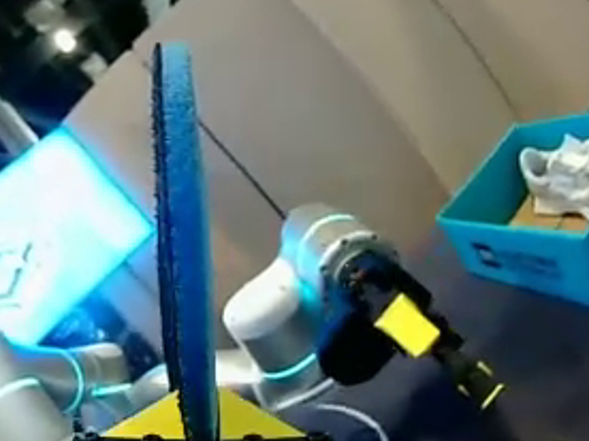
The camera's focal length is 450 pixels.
Question: Need depth of the surface at 131,258 from the camera. Answer in m. Return JSON.
Answer: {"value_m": 1.91}

Question: The surface at 75,84 nearer to the lens than the surface at 37,7? Return JSON.
Answer: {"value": false}

Question: Can you see whether the surface at 73,79 or the surface at 41,199 is farther from the camera? Return JSON.
Answer: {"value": "surface at 73,79"}

Question: how far away is the surface at 71,235 from the camera in this shot
Answer in m. Return JSON.
Answer: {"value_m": 1.70}

